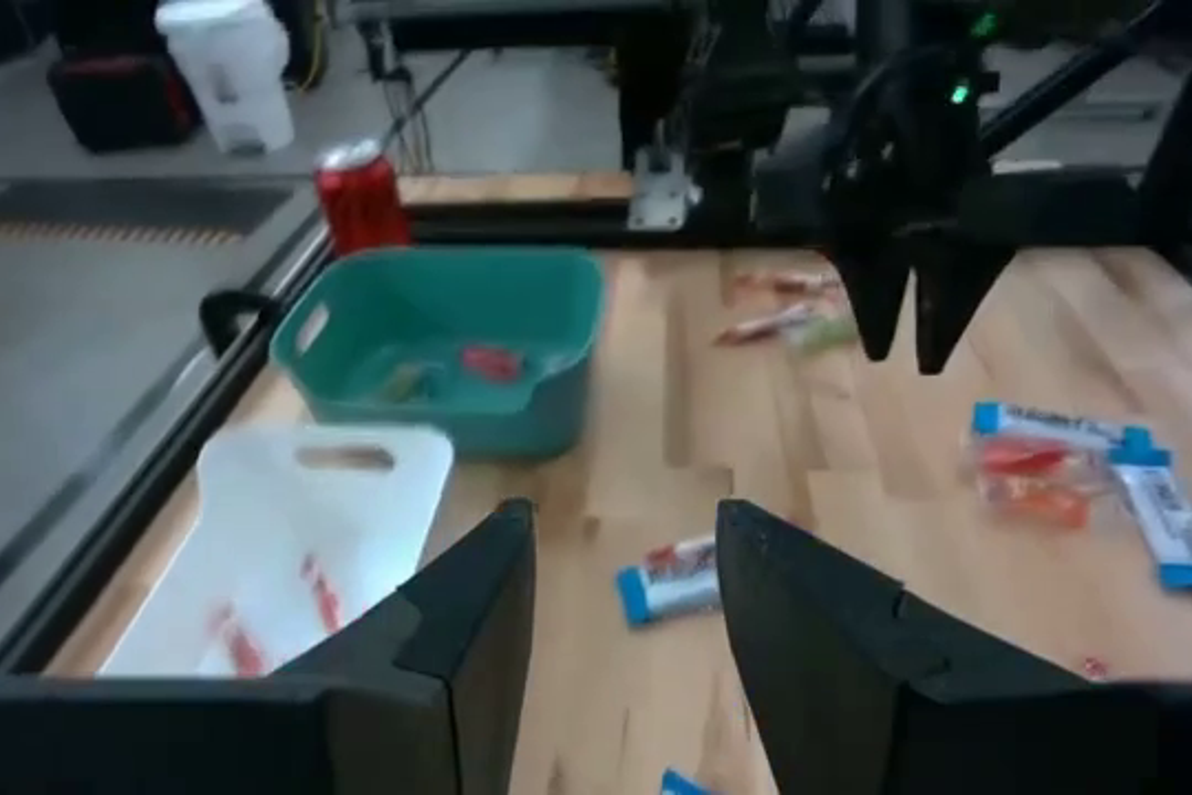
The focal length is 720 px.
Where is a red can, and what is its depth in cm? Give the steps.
Position in the image: (358, 184)
Edges: (323, 207), (396, 189)
Span in pixels = √((396 - 323)² + (207 - 189)²) = 75 px
Actual span ≈ 6.0 cm
Depth = focal length × actual span / span in pixels = 720 × 6.0 / 75 = 57.6 cm
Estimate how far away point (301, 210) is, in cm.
284.8
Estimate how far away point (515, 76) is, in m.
3.927
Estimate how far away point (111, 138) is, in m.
3.464
